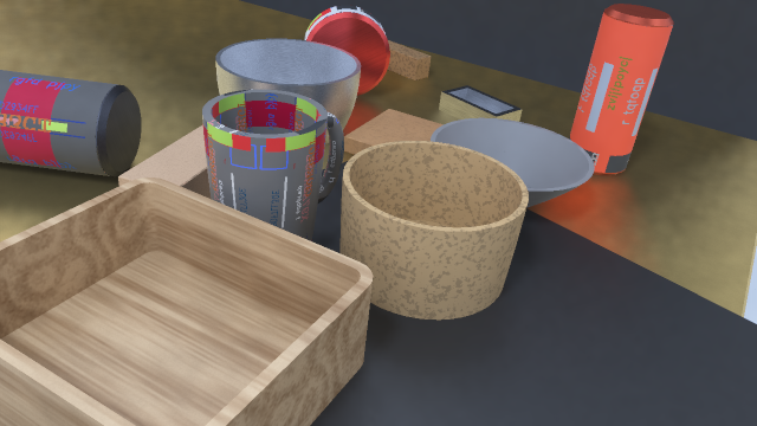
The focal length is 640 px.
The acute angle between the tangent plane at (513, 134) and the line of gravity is 41°.
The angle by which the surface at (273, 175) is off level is 87°.
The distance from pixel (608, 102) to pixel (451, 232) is 25.5 cm.
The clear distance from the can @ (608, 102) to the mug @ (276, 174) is 22.7 cm.
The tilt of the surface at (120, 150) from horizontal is 90°.
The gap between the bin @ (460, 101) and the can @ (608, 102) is 6.2 cm.
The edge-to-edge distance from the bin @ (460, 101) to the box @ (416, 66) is 7.2 cm.
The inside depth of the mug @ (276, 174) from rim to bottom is 8.6 cm.
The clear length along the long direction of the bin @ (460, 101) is 6.0 cm.
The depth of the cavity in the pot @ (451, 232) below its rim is 5.9 cm.
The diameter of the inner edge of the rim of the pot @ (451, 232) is 10.3 cm.
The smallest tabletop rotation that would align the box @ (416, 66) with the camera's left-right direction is 44°.
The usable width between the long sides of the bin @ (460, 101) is 2.8 cm.
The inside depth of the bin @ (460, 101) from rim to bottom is 1.4 cm.
